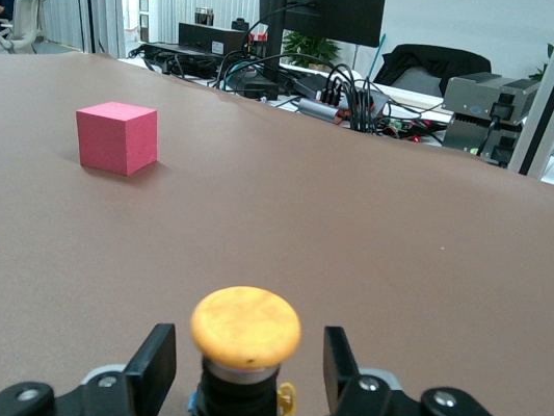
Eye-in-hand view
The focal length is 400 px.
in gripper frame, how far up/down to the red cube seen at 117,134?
The gripper's vertical error to the red cube seen at 117,134, expressed in its own frame, is 4 inches up.

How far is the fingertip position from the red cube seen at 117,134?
The Euclidean distance from the gripper fingertips to the red cube seen at 117,134 is 12 inches.

